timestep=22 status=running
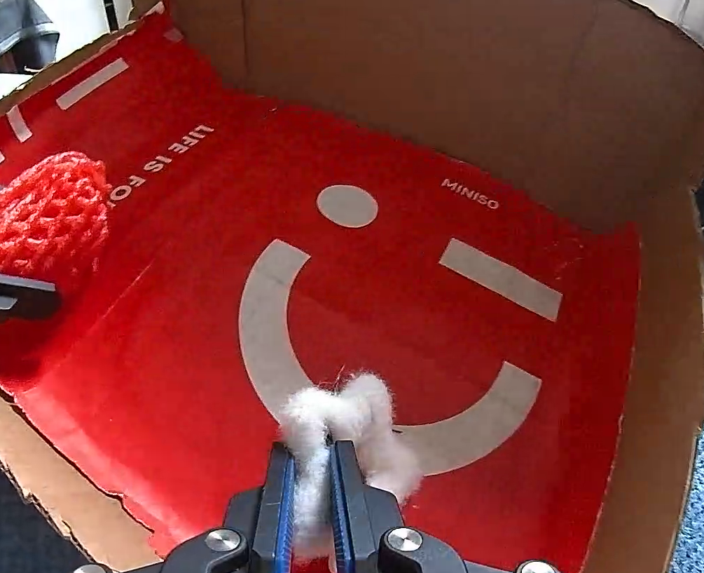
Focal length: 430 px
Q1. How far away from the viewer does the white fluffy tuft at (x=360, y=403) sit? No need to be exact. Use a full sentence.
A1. The white fluffy tuft at (x=360, y=403) appears at a camera distance of 123 mm.

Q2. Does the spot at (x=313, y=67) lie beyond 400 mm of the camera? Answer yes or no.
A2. No.

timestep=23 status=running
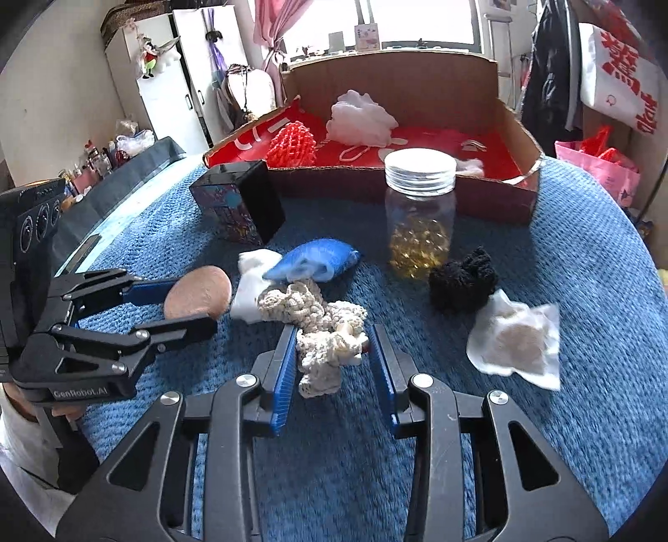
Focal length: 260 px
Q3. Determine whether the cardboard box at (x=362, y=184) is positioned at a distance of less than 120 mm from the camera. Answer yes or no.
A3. No.

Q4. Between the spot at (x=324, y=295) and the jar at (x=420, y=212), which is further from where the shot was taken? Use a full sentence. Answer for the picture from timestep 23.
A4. Of the jar at (x=420, y=212) and the spot at (x=324, y=295), the camera is farther from the spot at (x=324, y=295).

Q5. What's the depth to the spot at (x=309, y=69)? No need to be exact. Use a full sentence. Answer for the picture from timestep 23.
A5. In camera coordinates, the spot at (x=309, y=69) has a depth of 364 mm.

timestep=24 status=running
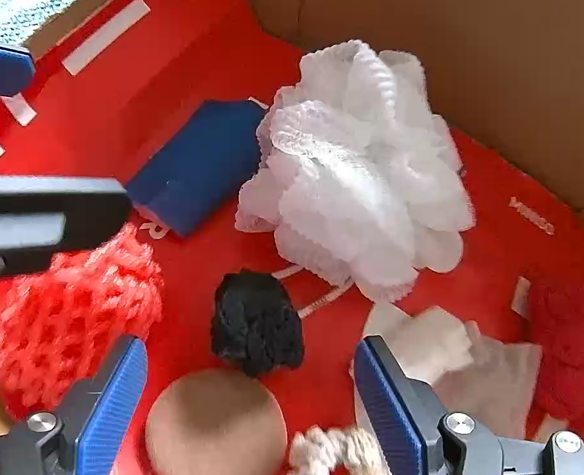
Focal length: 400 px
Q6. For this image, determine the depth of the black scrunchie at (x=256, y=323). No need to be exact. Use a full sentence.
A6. Along the camera's viewing axis, the black scrunchie at (x=256, y=323) is 130 mm out.

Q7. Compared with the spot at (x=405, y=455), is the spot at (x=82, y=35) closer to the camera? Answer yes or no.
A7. No.

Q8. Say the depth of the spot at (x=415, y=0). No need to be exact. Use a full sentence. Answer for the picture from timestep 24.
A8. The camera sees the spot at (x=415, y=0) at a depth of 169 mm.

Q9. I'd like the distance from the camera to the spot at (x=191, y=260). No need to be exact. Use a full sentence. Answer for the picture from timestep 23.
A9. The photo places the spot at (x=191, y=260) at a depth of 228 mm.

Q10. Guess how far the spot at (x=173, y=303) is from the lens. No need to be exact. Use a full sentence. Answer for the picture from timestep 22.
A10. Measured from the camera, the spot at (x=173, y=303) is 179 mm away.

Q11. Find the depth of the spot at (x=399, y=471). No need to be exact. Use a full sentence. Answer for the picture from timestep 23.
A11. The camera sees the spot at (x=399, y=471) at a depth of 88 mm.

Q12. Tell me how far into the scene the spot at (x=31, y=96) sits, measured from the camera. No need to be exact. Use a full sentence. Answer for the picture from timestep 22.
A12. In camera coordinates, the spot at (x=31, y=96) has a depth of 198 mm.

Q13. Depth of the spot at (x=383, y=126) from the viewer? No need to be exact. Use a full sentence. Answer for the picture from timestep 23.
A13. The spot at (x=383, y=126) lies at roughly 306 mm from the camera.

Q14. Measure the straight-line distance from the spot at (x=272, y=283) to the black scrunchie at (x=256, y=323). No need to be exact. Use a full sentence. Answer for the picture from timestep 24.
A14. The distance separating the spot at (x=272, y=283) and the black scrunchie at (x=256, y=323) is roughly 16 mm.

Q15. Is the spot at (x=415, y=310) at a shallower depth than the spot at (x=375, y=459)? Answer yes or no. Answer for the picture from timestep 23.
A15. No.

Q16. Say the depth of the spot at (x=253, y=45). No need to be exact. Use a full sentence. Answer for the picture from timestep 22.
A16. By my estimate, the spot at (x=253, y=45) is 264 mm from the camera.

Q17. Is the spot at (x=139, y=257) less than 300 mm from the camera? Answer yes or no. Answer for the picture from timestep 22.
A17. Yes.

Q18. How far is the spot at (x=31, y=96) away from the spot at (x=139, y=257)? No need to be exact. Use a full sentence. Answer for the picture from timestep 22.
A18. The distance from the spot at (x=31, y=96) to the spot at (x=139, y=257) is 146 mm.

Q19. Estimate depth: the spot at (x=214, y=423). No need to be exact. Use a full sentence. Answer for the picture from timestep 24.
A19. The distance between the lens and the spot at (x=214, y=423) is 131 mm.

